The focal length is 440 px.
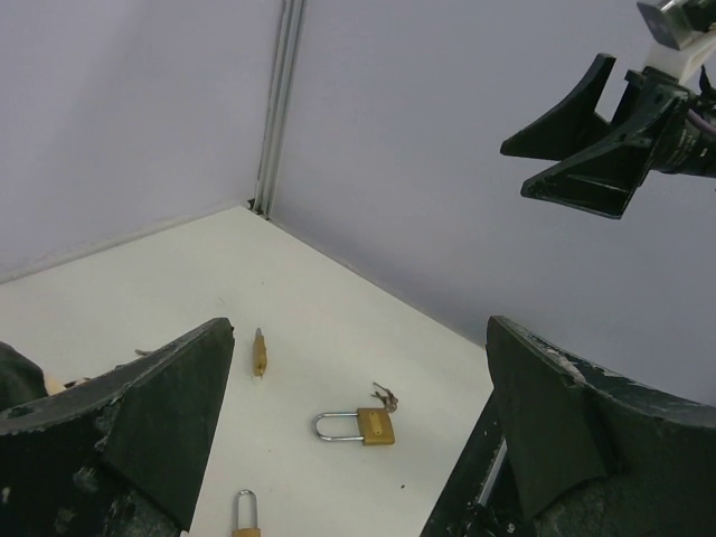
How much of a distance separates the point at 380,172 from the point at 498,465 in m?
0.582

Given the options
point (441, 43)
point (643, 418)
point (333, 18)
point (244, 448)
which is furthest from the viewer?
point (333, 18)

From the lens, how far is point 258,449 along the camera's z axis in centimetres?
55.6

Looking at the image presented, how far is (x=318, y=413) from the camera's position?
0.625 meters

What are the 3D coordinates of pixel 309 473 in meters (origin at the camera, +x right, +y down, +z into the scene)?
(-0.070, 0.259, 0.547)

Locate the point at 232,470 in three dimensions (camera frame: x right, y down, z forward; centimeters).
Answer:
(-16.0, 24.5, 52.3)

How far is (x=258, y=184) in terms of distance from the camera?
1.073m

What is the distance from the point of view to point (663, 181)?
0.666 metres

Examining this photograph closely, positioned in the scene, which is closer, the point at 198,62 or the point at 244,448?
the point at 244,448

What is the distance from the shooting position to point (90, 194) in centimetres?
71.7

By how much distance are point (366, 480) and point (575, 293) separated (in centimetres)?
50.4

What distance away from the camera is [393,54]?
0.805 m

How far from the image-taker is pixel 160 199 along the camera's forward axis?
84.7 centimetres

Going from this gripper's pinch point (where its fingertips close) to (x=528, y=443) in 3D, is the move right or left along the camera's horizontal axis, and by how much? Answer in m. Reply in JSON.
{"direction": "right", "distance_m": 0.044}

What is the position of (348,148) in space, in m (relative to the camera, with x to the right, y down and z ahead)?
(-0.035, -0.254, 0.927)

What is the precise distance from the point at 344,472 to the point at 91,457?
54.3cm

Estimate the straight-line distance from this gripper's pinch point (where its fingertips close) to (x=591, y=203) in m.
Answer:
0.287

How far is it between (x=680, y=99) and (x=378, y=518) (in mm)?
519

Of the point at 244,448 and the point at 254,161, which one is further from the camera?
the point at 254,161

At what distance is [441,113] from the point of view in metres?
0.800

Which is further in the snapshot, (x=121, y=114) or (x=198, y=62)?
(x=198, y=62)

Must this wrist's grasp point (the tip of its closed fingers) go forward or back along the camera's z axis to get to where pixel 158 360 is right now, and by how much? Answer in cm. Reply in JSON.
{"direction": "back", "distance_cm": 4.8}

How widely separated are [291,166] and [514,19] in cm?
55.2

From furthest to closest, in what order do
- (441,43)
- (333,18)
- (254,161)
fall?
(254,161) → (333,18) → (441,43)

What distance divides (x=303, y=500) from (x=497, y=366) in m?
0.470

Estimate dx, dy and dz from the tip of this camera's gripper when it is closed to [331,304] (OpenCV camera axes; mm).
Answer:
(-61, 51, 681)

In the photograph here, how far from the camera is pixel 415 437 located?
635 mm
